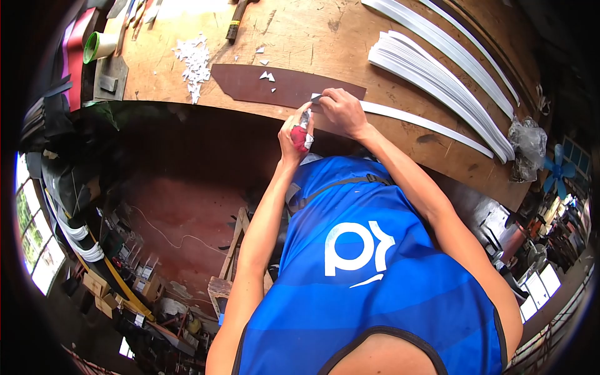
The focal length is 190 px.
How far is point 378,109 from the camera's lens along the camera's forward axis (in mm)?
476

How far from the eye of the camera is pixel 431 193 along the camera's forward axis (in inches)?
11.99

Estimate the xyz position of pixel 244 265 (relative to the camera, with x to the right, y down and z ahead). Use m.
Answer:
(-0.127, 0.149, 0.334)

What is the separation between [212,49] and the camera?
365mm

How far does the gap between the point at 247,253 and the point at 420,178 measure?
36.7cm

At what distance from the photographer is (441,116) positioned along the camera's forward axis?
479 millimetres

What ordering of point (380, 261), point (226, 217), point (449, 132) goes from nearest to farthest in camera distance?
point (380, 261) → point (449, 132) → point (226, 217)

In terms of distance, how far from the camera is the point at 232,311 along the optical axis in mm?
235

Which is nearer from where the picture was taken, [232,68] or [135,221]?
[232,68]

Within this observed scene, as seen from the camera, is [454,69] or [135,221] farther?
[135,221]

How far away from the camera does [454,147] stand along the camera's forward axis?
1.757 feet

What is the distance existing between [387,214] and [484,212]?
2774 millimetres

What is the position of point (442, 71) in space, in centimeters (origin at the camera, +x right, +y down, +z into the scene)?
(39.5, -35.0, 39.6)

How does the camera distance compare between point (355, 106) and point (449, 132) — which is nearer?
point (355, 106)

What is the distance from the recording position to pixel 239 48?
375mm

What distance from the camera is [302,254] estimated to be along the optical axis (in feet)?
0.874

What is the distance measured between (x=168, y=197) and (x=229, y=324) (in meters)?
1.702

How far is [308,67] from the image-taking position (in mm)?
418

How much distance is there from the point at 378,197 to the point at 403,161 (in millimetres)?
95

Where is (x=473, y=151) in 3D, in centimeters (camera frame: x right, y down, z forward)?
(64.0, -14.4, 54.3)

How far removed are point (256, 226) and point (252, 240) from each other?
0.030 m

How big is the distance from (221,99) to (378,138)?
41.9 centimetres

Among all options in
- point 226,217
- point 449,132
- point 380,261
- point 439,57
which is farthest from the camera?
point 226,217
